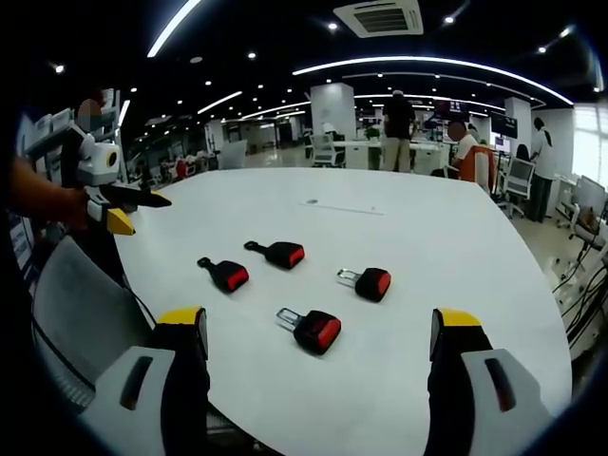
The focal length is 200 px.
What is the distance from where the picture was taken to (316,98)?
482.5cm

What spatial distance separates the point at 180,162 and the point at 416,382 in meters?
5.612

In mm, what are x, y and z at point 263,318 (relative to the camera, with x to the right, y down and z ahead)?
(-69, 142, 275)

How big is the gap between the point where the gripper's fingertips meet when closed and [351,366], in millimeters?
136

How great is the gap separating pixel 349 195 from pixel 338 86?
522.4cm

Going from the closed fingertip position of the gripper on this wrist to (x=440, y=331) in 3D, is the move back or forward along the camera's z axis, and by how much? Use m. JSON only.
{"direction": "back", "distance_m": 0.048}

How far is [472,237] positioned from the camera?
41.5cm

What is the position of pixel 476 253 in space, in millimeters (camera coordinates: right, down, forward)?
(398, 68, 356)

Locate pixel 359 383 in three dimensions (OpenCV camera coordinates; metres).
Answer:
(0.057, 0.180, 0.171)

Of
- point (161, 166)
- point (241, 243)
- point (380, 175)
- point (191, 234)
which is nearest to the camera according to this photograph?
point (241, 243)

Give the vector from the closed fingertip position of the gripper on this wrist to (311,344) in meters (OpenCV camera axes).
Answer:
(-0.002, 0.085, 0.091)

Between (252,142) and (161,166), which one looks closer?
(161,166)

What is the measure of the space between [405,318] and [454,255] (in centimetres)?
23.2

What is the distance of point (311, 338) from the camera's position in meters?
0.214

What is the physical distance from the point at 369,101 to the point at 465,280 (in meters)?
6.870

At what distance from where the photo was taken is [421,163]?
283.7 cm

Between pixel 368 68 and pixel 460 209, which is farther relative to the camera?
pixel 368 68

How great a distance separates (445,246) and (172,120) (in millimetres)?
7188

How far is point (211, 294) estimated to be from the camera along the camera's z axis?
0.323m

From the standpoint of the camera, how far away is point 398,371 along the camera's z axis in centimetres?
17.4

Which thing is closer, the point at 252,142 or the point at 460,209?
the point at 460,209

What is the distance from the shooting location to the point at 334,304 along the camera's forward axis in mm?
295

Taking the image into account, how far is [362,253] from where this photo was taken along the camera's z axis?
1.363 feet

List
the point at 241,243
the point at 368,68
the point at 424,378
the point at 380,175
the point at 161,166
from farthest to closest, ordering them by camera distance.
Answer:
the point at 161,166 > the point at 368,68 > the point at 380,175 > the point at 241,243 > the point at 424,378

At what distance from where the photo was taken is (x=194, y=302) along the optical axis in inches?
11.88

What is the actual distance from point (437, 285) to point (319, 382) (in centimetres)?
25.6

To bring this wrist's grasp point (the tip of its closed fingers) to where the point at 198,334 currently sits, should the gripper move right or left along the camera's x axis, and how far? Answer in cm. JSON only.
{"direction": "left", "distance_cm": 5.5}
